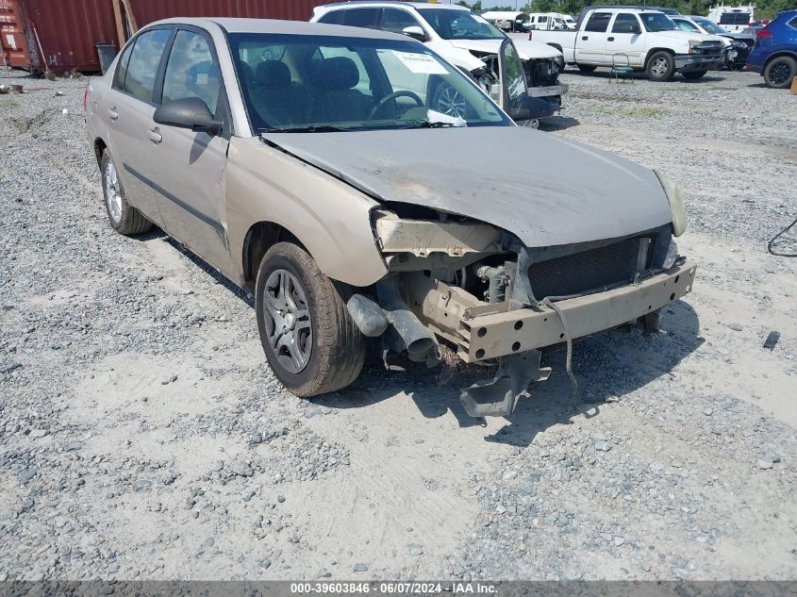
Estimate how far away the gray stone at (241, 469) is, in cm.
298.0
